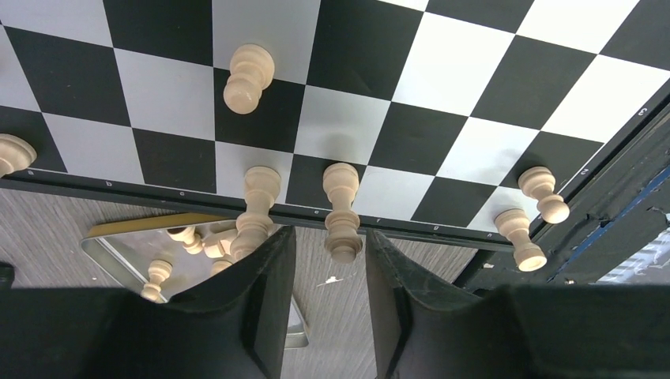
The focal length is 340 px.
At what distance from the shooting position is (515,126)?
0.497ft

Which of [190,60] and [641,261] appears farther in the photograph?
[641,261]

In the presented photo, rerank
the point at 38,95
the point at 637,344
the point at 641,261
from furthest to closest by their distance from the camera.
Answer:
the point at 641,261 → the point at 38,95 → the point at 637,344

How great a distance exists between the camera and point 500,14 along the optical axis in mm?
118

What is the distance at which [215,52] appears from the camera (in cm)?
12.6

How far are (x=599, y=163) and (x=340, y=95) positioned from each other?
13.5 cm

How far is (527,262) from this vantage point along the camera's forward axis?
17.3 cm

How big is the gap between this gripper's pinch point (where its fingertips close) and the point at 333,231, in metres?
0.008

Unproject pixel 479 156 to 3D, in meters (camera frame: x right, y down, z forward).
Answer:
(0.069, -0.016, 0.163)

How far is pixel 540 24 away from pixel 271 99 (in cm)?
10.4

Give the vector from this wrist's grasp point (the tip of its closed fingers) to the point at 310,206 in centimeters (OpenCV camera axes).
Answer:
(-1.0, -1.0, 3.6)

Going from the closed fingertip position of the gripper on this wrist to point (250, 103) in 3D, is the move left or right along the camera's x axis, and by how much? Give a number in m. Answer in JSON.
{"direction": "left", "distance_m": 0.024}

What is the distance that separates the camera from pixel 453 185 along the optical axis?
176mm

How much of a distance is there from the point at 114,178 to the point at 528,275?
11.67 inches

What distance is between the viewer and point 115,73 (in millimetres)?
131

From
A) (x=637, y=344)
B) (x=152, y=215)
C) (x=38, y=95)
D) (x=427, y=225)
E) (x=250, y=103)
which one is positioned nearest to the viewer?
(x=637, y=344)

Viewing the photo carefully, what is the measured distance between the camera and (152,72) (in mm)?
131

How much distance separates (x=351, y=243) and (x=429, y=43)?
81 mm

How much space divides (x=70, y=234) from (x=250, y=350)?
0.233 metres

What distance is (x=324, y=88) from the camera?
13.6 centimetres

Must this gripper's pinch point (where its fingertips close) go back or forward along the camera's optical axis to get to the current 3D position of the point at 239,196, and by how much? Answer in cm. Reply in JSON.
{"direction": "forward", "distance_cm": 3.0}

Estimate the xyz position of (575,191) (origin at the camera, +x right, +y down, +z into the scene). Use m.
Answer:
(0.129, 0.001, 0.181)

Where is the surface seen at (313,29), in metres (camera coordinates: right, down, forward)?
(-0.008, -0.057, 0.121)

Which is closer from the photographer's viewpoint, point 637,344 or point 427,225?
point 637,344

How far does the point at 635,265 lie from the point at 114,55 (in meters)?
0.362

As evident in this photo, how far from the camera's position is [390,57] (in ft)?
0.420

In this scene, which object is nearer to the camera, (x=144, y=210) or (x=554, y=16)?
(x=554, y=16)
